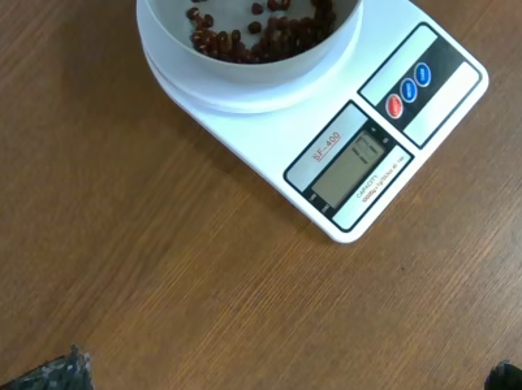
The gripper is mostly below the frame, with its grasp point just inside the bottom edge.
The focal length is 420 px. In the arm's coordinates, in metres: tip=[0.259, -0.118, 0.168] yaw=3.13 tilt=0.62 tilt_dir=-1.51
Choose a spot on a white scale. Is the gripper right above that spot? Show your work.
White scale: pixel (337, 131)
Spot straight below the gripper: (305, 333)
Error right in the picture: about 0.021 m
Error up in the picture: about 0.128 m
Picture right, in the arm's axes = (cos(yaw), sin(yaw)) = (cos(3.13), sin(3.13)) = (-1.000, 0.012)
Picture up, in the arm's axes = (-sin(yaw), cos(yaw)) = (-0.012, -1.000)
Move = error right * picture right + error up * picture up = 0.021 * (-1.000, 0.012) + 0.128 * (-0.012, -1.000) = (-0.023, -0.128) m
New position = tip + move = (0.259, -0.118) + (-0.023, -0.128) = (0.236, -0.246) m
Length of the move = sqrt((-0.023)^2 + (-0.128)^2) = 0.130 m
Lined up (within 0.02 m)? 0.130 >= 0.02, so no
